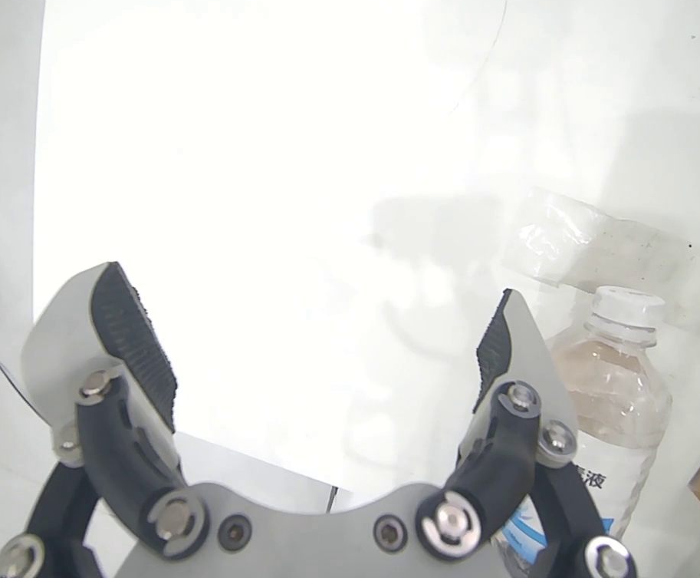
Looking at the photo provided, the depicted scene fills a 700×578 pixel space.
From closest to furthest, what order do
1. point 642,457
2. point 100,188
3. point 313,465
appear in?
1. point 642,457
2. point 100,188
3. point 313,465

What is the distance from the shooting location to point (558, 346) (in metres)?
0.222

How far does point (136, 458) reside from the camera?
6.8 centimetres

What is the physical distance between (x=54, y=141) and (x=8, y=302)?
1135 mm

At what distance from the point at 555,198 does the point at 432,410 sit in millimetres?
153

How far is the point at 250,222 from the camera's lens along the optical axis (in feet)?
0.761

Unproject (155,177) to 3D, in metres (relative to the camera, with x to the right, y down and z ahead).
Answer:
(-0.130, -0.074, 0.229)

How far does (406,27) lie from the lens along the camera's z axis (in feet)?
0.629

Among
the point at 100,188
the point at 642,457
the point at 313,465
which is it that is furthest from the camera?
the point at 313,465

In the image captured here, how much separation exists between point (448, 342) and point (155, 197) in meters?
0.217

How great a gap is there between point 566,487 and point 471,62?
19.9 cm

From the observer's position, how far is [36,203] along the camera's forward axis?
24.5 centimetres

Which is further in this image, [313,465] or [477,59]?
[313,465]

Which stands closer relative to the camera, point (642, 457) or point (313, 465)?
point (642, 457)

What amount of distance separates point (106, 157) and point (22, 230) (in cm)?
102.8

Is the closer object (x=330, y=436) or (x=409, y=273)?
(x=409, y=273)

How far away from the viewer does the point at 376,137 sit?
21.0 cm

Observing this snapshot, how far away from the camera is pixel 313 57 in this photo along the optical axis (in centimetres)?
20.0

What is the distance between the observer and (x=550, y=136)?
0.660 feet

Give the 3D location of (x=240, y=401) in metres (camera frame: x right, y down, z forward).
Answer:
(-0.083, 0.085, 0.272)

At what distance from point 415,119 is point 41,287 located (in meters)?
0.305

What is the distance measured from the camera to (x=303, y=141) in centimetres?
21.4

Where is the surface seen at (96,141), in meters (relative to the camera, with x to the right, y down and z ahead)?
(-0.172, -0.100, 0.226)
